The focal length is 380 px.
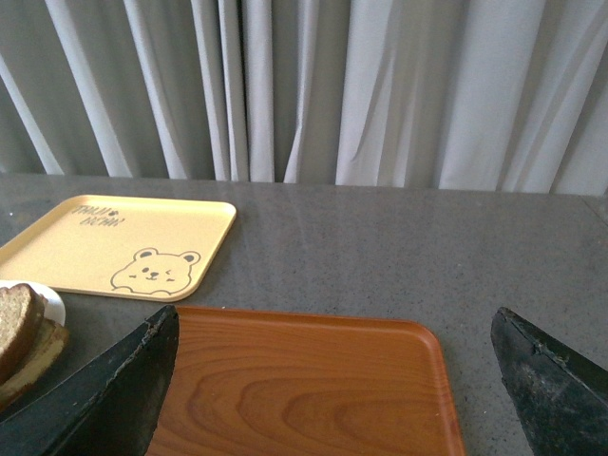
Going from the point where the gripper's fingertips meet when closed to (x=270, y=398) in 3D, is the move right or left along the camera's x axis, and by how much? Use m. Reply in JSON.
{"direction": "left", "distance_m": 0.038}

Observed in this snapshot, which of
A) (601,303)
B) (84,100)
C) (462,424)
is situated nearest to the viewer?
(462,424)

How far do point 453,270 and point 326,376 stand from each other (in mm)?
232

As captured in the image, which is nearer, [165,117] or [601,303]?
[601,303]

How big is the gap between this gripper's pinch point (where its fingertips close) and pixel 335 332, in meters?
0.312

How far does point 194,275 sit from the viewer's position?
486 millimetres

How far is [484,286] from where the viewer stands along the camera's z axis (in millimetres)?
459

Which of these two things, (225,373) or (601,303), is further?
(601,303)

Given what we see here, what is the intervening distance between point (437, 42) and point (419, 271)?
0.335 meters

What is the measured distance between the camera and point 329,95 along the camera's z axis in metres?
0.617

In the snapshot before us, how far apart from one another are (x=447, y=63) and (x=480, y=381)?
454mm

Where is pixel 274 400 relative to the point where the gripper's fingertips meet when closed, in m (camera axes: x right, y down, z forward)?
(-0.035, 0.127, 0.236)

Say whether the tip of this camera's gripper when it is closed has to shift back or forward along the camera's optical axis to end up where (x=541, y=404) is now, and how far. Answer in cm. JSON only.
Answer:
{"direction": "back", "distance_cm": 1.9}

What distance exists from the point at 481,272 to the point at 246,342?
1.005 ft

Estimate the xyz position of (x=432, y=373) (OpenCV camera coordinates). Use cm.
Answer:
(12.2, 13.4, 35.6)

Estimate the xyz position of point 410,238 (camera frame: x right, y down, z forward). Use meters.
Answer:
(0.154, 0.009, 0.546)

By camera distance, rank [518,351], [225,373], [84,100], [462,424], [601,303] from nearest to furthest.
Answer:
1. [518,351]
2. [462,424]
3. [225,373]
4. [601,303]
5. [84,100]

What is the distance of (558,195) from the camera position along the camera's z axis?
646mm

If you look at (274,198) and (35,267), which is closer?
(35,267)

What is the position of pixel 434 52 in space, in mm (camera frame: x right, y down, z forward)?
(193, -265, 554)

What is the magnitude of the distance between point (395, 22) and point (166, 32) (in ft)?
1.167

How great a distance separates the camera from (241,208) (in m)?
0.624

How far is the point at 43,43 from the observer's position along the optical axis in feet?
2.120

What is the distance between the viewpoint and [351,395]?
0.339m

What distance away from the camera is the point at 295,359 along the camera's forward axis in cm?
37.1

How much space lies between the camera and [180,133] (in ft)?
2.255

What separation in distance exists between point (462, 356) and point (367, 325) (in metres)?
0.098
